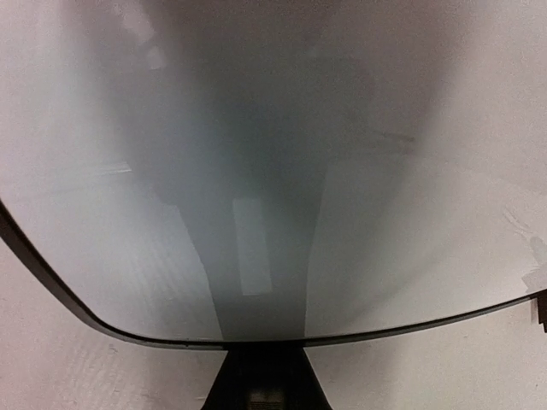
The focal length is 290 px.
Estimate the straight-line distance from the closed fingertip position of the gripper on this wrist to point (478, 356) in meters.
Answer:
0.103

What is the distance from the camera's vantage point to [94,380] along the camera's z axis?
9.0cm

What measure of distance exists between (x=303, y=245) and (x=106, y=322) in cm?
8.0

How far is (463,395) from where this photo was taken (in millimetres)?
98

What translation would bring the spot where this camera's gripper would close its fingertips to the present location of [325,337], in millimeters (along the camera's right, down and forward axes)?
(19, -3, 5)

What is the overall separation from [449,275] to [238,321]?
0.216 feet

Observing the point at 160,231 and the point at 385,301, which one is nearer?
the point at 160,231

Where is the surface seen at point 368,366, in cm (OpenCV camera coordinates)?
(4.0, 6.3, 9.9)

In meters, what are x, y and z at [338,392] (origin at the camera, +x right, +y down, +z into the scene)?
(0.028, 0.072, 0.097)

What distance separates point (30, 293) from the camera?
96 mm

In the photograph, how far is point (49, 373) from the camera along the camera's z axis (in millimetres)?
87

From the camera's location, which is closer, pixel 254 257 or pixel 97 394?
pixel 254 257

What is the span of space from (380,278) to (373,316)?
24 mm

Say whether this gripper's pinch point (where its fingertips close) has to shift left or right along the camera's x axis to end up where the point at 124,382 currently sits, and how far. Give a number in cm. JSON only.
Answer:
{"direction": "left", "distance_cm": 5.8}

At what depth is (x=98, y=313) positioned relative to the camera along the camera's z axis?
86 mm

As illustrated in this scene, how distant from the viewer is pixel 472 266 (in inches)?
2.89

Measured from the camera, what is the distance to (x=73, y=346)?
0.092 m

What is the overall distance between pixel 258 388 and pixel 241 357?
0.049ft

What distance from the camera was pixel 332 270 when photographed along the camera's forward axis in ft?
0.222

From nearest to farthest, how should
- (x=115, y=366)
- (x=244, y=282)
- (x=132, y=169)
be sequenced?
(x=132, y=169) < (x=244, y=282) < (x=115, y=366)

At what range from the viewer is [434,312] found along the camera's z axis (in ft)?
0.307

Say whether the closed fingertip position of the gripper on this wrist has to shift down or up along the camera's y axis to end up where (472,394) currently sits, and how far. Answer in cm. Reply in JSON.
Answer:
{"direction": "down", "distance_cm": 4.1}

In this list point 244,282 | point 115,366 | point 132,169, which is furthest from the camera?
point 115,366

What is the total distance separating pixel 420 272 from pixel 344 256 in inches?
1.05

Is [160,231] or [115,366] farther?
[115,366]

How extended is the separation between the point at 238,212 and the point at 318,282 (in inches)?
1.20

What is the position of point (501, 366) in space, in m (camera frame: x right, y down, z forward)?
(0.122, 0.084, 0.103)
